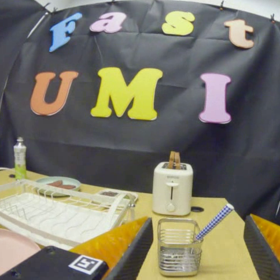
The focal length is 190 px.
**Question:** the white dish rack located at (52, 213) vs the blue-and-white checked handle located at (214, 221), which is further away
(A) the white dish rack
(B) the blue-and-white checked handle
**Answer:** A

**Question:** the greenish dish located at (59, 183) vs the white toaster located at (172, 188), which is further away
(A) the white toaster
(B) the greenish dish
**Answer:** B

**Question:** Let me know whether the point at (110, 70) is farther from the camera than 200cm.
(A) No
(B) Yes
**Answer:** A

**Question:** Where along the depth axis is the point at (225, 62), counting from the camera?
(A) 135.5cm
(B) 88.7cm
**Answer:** B

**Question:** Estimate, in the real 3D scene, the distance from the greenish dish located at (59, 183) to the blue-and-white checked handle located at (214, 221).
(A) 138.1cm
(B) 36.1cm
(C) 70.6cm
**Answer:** C

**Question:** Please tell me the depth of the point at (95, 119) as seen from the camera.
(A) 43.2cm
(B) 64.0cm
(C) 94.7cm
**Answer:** C

